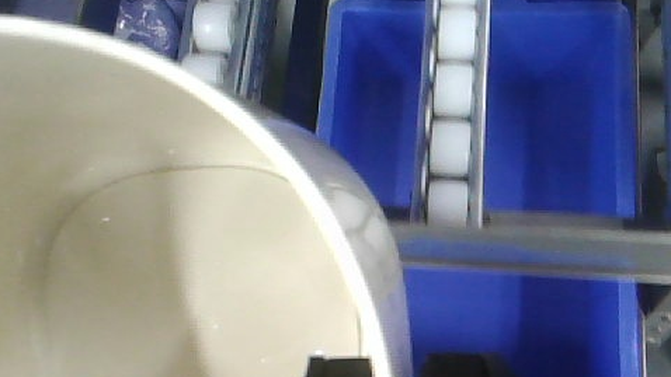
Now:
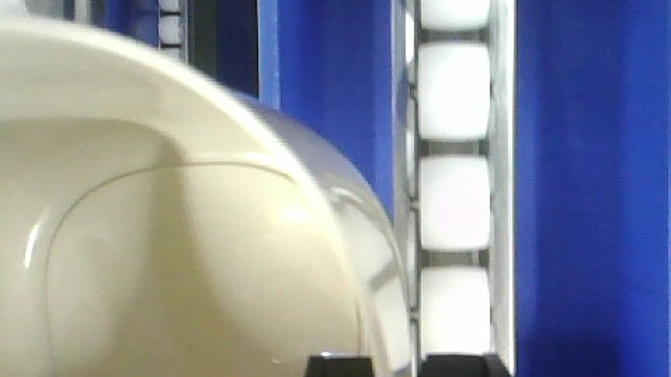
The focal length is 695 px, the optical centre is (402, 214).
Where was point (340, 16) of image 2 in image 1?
[381, 99]
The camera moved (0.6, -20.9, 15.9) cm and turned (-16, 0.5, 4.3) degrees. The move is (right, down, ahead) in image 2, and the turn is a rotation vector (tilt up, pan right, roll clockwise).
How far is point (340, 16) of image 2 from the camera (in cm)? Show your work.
Same point in image 1: (381, 99)
Lens distortion: small
With the camera's turn undone = (381, 99) rotated by (16, -0.5, -4.3) degrees = (356, -113)
Shift in y = -113 - 16 = -129 px
Pixels from centre = -113 - 214 = -327 px
Depth = (focal length * move down - pixels from centre * move ahead) / shift = (695 * (-20.9) - (-327) * 15.9) / (-129) = (-14525.5 - (-5199.3)) / (-129) = -9326.2 / (-129) = 72.3 cm
